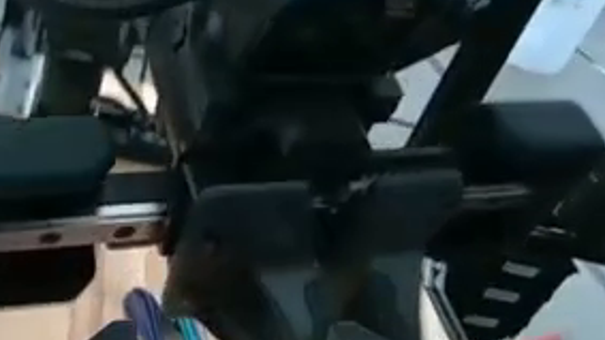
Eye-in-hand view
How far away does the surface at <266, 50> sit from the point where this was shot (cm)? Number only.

17.1

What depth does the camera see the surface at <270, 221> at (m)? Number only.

0.169

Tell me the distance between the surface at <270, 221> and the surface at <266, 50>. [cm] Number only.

4.1

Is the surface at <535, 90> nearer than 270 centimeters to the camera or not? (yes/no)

no

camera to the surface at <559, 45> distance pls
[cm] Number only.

388.0

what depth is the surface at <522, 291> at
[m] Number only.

0.845

